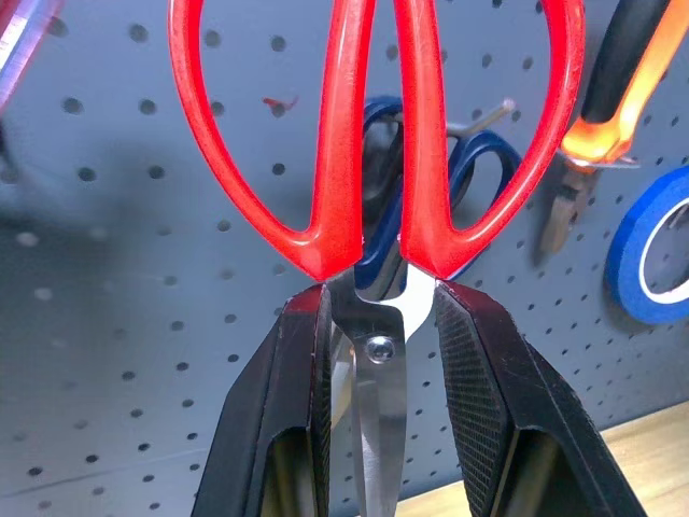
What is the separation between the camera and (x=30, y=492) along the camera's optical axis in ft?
0.780

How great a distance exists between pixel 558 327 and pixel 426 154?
255 millimetres

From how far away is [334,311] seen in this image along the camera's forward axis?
97 millimetres

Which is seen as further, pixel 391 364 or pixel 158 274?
pixel 158 274

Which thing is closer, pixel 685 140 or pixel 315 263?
pixel 315 263

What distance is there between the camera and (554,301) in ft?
0.916

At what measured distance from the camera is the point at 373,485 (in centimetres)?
11.2

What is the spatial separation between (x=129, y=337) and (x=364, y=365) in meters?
0.156

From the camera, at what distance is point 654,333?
342 millimetres

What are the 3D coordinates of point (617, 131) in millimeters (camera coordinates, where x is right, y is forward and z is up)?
(126, 193, 60)

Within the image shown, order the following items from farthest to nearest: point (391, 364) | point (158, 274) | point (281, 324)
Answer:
point (158, 274) > point (391, 364) > point (281, 324)

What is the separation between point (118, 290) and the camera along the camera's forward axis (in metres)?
0.196

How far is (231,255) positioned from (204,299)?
0.028m

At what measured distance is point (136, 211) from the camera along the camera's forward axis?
0.596 ft

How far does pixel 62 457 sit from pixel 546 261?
302 mm

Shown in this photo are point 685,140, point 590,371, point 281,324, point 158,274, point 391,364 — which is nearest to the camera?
point 281,324

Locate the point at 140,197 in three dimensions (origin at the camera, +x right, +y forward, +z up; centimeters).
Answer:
(-8.6, 18.0, 2.7)

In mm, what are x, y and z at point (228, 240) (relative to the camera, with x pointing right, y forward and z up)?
(-54, 200, 10)

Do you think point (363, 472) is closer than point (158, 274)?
Yes

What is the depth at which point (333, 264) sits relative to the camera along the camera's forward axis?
0.093 metres

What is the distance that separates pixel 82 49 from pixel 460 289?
0.158 metres

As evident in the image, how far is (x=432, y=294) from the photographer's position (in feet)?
0.323

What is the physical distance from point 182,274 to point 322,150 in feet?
0.458
